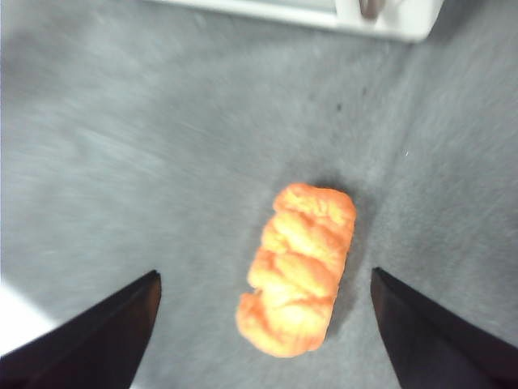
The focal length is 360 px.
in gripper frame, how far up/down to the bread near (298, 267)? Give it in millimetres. 49 millimeters down.
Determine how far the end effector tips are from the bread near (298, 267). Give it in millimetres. 99 millimeters.
